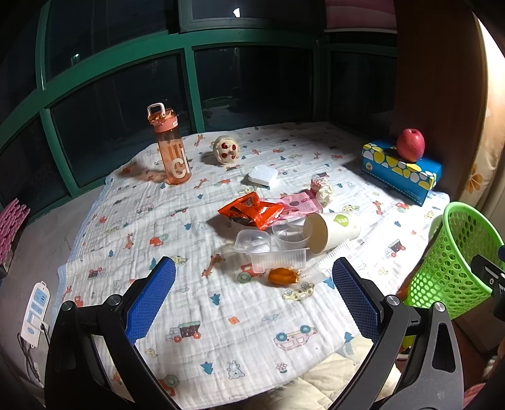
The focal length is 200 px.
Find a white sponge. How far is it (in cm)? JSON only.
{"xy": [262, 174], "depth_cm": 48.1}
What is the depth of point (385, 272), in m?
0.251
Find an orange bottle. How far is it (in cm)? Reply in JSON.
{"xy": [165, 124], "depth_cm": 41.9}
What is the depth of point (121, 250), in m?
0.339
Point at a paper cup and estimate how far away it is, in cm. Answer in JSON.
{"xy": [332, 228], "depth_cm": 26.5}
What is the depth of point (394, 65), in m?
0.445
